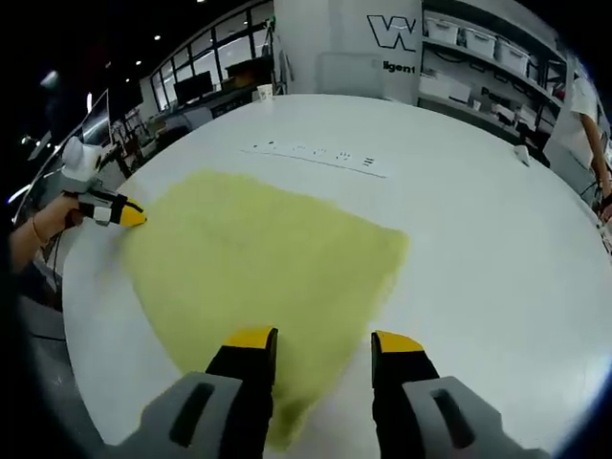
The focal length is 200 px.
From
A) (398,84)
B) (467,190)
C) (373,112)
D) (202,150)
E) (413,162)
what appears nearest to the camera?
(467,190)

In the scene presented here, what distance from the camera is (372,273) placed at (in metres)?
0.172

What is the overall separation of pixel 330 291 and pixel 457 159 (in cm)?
37.0

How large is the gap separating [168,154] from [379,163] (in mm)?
624

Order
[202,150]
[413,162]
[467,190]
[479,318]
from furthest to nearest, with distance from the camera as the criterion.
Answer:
[202,150] → [413,162] → [467,190] → [479,318]

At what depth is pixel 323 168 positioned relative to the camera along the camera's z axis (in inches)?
11.48

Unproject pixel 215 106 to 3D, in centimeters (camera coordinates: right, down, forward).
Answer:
(-104.9, -137.0, 157.5)

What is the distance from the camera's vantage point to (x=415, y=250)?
0.608ft

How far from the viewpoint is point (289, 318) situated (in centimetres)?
14.9

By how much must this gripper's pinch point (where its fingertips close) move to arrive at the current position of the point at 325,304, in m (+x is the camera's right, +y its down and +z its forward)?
(-0.004, -0.001, 0.028)

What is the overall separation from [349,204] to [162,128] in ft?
11.256

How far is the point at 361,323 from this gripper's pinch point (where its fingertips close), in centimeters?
3.2

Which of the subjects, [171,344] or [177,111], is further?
[177,111]

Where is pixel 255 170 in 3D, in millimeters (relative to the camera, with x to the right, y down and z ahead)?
(-99, -110, 308)

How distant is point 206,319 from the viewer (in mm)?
150

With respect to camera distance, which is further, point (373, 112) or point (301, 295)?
point (373, 112)

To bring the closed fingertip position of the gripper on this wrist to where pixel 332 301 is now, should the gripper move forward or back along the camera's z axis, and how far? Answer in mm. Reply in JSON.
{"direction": "forward", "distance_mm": 30}

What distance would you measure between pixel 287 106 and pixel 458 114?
1873 mm

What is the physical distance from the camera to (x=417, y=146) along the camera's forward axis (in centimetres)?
33.8

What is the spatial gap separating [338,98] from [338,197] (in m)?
0.685

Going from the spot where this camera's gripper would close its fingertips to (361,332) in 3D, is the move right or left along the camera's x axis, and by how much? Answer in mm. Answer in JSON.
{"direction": "right", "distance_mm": 24}

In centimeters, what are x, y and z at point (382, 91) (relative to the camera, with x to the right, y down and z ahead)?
(42.8, -95.3, 100.1)

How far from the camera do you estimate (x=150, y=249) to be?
0.210 m

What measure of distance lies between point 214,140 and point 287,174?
342mm

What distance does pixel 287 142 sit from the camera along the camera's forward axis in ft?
1.216

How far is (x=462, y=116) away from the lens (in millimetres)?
1346

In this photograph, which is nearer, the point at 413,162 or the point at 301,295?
the point at 301,295
